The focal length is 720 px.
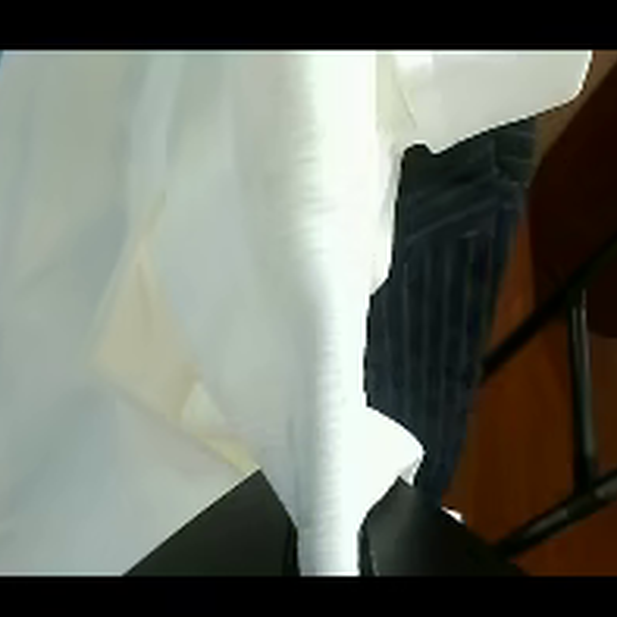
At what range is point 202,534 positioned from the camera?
11.6 centimetres

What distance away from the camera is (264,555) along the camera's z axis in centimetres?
11.6

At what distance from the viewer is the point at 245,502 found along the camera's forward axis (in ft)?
0.429

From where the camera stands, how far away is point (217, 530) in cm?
11.7

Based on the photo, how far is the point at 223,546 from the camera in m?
0.112
